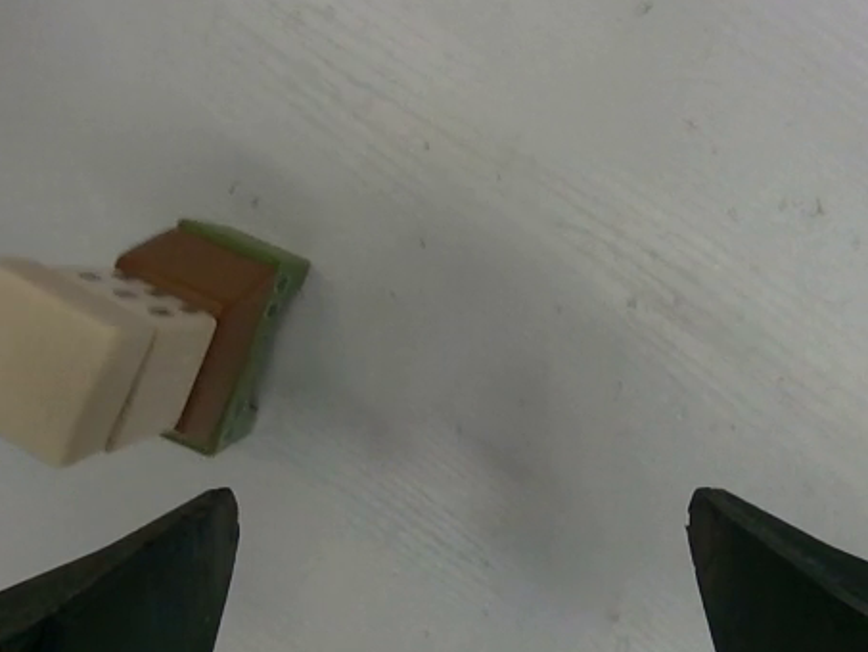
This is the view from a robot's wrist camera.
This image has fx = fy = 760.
If you removed whichever of the pale tan cube seen at [45, 361] or the flat green block seen at [271, 323] is further left in the image, which would remain?
[A] the flat green block
[B] the pale tan cube
=> [A] the flat green block
If a robot misplaced the flat green block seen at [271, 323] onto the pale tan cube seen at [45, 361]'s location, which direction in the image fixes it, right or left?
[A] right
[B] left
=> [A] right
Should a hand pushing the dark tan cube seen at [202, 284] toward the gripper rest on its right side, camera's view?
[A] no
[B] yes
=> [A] no
If this scene were split into depth-ordered layers for compositing, would the layer for the pale tan cube seen at [45, 361] sit below the layer for the flat green block seen at [271, 323]?
[A] no
[B] yes
=> [A] no
